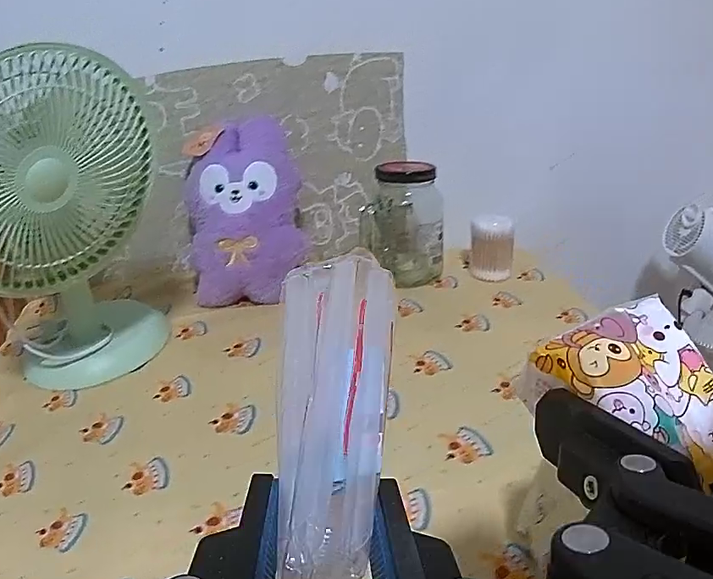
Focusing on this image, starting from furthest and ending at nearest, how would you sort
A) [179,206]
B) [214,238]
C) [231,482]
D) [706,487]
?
1. [179,206]
2. [214,238]
3. [231,482]
4. [706,487]

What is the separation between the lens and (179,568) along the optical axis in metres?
0.270

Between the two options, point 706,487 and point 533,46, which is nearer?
point 706,487

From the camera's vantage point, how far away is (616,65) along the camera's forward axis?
0.693m

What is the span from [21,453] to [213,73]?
0.491 metres

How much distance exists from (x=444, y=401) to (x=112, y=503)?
274mm

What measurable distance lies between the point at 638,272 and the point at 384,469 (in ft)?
2.366

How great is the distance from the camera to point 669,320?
0.131 meters

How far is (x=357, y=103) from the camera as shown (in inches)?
25.91

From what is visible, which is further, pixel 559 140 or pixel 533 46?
pixel 559 140

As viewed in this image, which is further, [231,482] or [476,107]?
[476,107]

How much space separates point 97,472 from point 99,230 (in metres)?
0.206

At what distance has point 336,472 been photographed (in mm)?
108

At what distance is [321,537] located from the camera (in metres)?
0.099

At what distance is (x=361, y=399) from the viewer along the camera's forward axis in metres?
0.121

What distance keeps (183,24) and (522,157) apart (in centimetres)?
49.9

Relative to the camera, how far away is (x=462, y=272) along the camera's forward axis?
67.3 centimetres

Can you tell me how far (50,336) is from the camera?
19.71 inches

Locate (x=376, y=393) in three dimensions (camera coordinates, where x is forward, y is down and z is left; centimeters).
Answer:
(12.3, 2.5, -0.5)

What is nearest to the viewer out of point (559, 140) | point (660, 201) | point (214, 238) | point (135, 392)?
point (135, 392)

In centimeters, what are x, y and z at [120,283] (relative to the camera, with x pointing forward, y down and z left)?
(67.1, -1.4, 32.4)

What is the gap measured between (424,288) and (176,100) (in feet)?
1.287

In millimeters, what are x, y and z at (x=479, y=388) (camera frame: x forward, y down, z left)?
(435, 83, -107)
